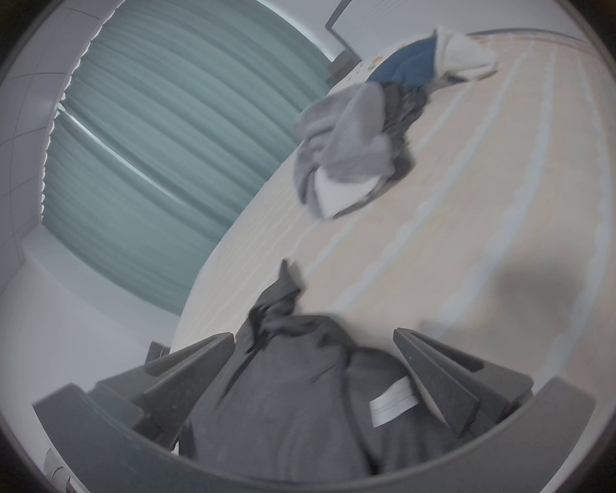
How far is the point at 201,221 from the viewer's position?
141.2 centimetres

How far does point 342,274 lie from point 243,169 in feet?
4.54

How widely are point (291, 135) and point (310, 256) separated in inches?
52.05

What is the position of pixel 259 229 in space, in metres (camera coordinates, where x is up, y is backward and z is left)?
(0.054, -0.550, 0.156)

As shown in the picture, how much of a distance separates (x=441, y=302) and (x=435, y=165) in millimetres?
158

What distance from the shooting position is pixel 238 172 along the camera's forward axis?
128.5cm

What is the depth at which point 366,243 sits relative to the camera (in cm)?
18.9

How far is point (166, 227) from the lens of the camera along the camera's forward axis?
135.3 cm

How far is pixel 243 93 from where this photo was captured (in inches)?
38.99

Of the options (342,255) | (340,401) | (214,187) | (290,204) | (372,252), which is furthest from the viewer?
(214,187)

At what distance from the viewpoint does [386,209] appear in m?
0.19

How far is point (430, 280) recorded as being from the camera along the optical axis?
11.8 cm

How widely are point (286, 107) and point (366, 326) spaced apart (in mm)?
1516

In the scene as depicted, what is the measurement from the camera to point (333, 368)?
5.05 inches

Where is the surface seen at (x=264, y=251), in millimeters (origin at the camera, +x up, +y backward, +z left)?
(-13, -407, 103)

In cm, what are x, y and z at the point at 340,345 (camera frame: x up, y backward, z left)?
(-8.4, -13.5, -2.8)

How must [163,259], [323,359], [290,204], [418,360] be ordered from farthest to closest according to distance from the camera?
[163,259] > [290,204] > [323,359] > [418,360]

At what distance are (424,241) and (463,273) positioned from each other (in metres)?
0.05

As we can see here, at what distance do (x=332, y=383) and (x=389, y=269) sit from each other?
111 millimetres

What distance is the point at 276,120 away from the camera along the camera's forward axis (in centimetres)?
115.4

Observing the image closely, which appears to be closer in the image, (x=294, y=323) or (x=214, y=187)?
(x=294, y=323)

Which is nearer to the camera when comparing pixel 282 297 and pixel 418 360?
pixel 418 360
